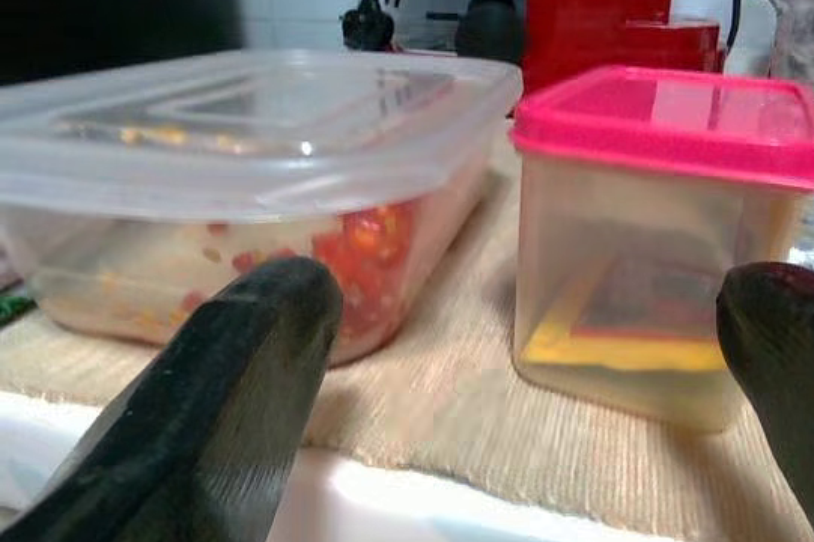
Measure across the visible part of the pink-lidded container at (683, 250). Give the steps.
Real span ≈ 5.2 cm
Endpoints: (520, 237), (781, 258)
Apparent span = sqrt((781 - 520)^2 + (258 - 237)^2) = 262 px
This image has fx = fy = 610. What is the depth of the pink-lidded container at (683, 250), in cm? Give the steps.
Depth = focal length * real span / apparent span = 610 * 5.2 / 262 = 12.1 cm
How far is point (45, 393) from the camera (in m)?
0.143
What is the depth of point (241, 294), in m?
0.078
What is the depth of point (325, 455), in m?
0.130
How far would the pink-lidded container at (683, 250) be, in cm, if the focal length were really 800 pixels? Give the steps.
Depth = focal length * real span / apparent span = 800 * 5.2 / 262 = 15.9 cm
